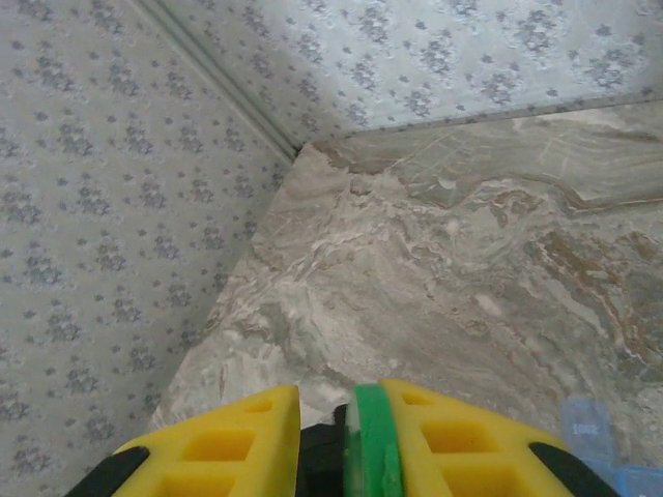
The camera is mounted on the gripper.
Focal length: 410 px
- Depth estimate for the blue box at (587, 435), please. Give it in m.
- 0.278 metres
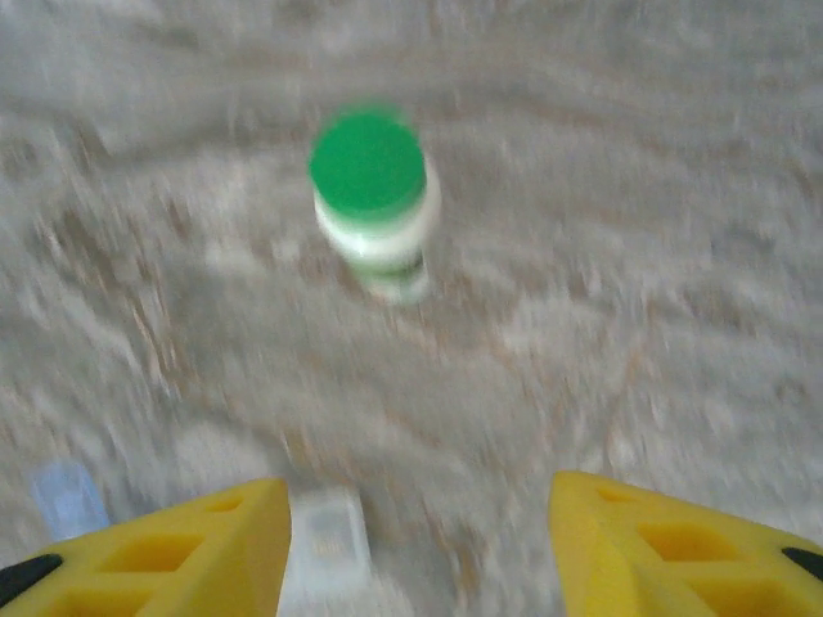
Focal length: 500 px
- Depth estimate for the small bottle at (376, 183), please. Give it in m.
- 0.169 metres
